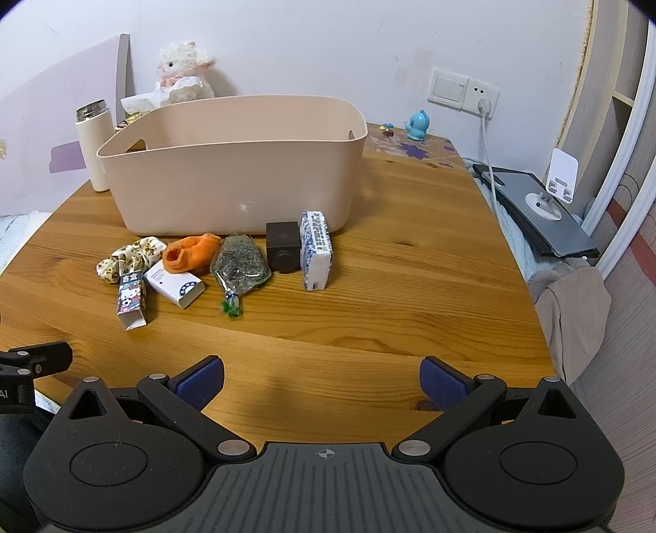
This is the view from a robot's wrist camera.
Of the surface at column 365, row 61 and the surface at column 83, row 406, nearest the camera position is the surface at column 83, row 406.
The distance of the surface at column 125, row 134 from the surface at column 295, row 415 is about 37.8 centimeters.
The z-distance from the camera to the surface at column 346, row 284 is 29.2 centimeters.
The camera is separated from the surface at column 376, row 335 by 25.5 centimeters.
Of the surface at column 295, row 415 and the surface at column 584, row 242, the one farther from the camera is the surface at column 584, row 242.
